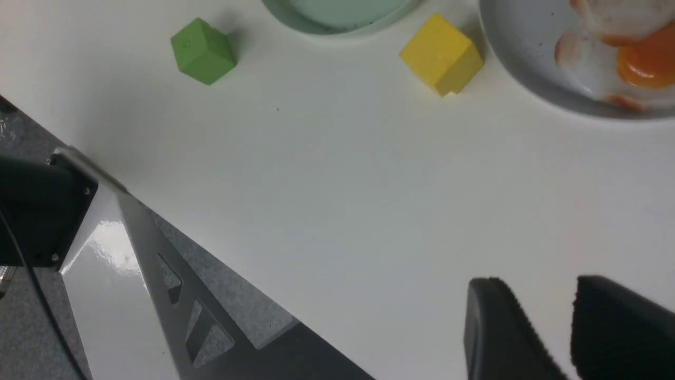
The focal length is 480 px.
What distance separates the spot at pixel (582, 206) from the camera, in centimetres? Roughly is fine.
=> ~28 cm
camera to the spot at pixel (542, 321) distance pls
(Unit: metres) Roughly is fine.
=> ~0.28 m
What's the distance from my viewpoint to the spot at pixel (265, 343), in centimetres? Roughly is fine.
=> ~59 cm
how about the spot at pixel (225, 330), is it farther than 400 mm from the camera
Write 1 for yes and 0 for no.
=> 1
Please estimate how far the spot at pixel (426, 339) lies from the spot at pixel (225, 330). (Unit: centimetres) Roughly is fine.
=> ~33 cm
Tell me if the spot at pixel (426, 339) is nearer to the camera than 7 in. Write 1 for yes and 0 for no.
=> 0
